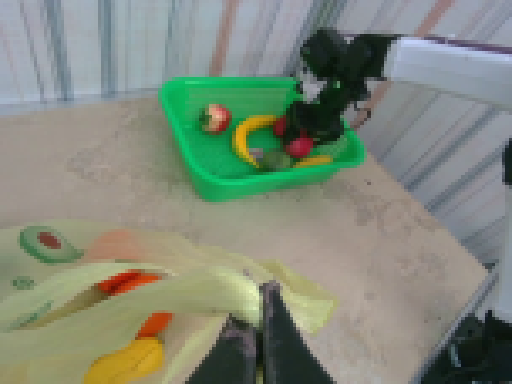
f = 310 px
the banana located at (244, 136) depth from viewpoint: 64.4 cm.
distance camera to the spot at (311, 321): 25.4 cm.
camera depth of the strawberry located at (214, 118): 61.3 cm.
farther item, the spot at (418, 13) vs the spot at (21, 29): The spot at (418, 13).
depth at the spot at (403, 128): 78.2 cm.
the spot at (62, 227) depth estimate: 35.7 cm.
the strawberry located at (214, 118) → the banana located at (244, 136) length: 7.1 cm.
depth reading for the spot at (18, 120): 53.2 cm.
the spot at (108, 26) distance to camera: 56.5 cm.
